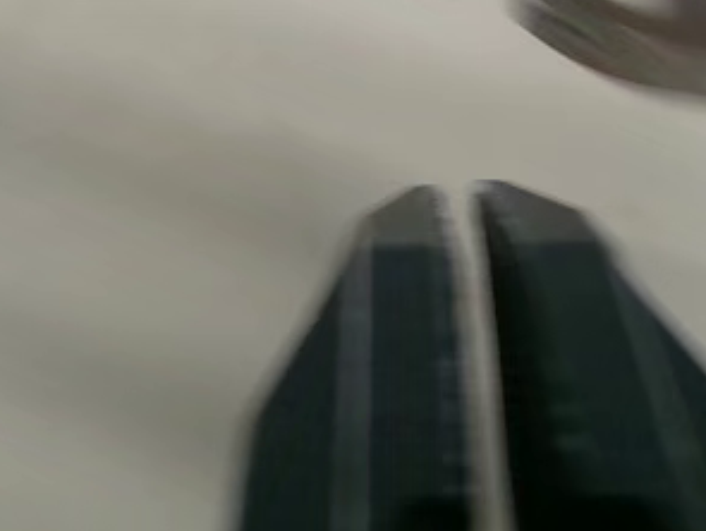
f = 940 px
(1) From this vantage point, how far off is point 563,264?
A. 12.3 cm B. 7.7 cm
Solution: B. 7.7 cm
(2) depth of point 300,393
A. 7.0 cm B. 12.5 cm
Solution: A. 7.0 cm
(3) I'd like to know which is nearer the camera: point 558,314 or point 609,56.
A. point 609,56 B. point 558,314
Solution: B. point 558,314
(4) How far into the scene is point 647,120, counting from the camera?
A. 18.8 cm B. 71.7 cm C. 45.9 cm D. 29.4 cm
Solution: A. 18.8 cm
